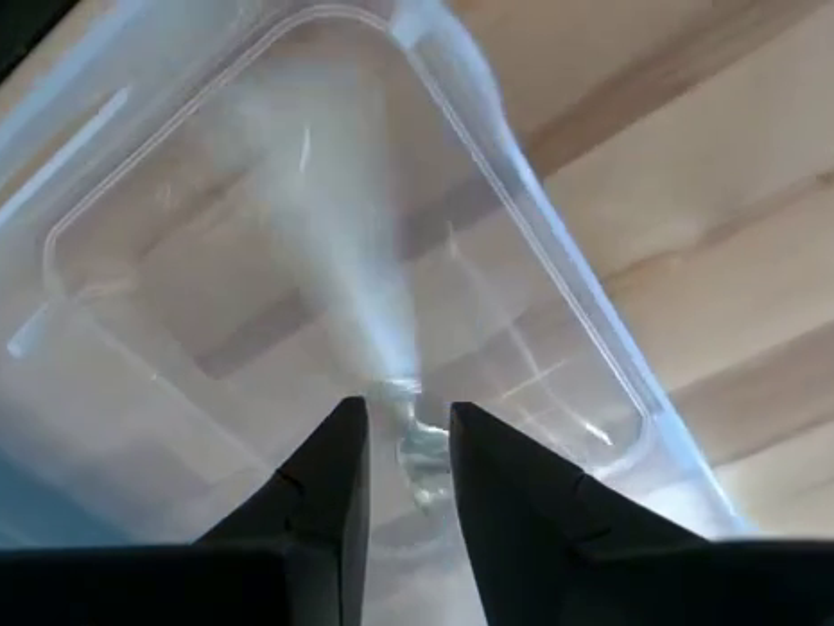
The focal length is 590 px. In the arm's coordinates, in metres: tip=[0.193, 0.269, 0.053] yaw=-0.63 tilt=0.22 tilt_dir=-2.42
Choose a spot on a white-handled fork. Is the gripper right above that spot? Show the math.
White-handled fork: at (354, 269)
Where the gripper would land: (417, 284)
Error right in the image ~ -0.017 m
Error up in the image ~ 0.004 m
Image right, in the arm's axes = (cos(yaw), sin(yaw)) = (cos(-0.63), sin(-0.63)) = (0.808, -0.589)
Image up, in the arm's axes = (-sin(yaw), cos(yaw)) = (0.589, 0.808)
Move = error right * image right + error up * image up = -0.017 * (0.808, -0.589) + 0.004 * (0.589, 0.808) = (-0.011, 0.013) m
Target = tip + move = (0.193, 0.269) + (-0.011, 0.013) = (0.182, 0.282) m
Length of the move = sqrt((-0.011)**2 + 0.013**2) = 0.017 m
Lined up (within 0.02 m)? 0.017 < 0.02, so yes
